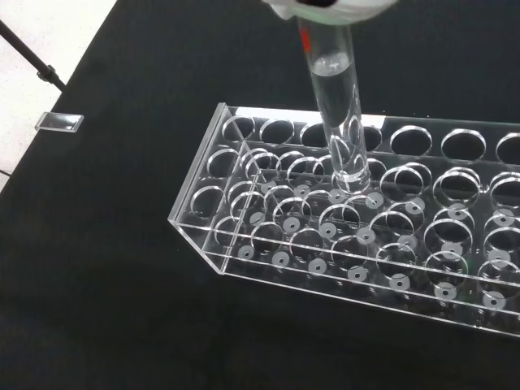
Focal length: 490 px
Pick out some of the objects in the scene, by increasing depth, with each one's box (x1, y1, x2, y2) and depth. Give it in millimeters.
- small clear glass slide: [169, 103, 520, 336]; 278 mm
- small clear glass slide: [35, 112, 84, 132]; 440 mm
- black metal tripod: [0, 20, 65, 92]; 1074 mm

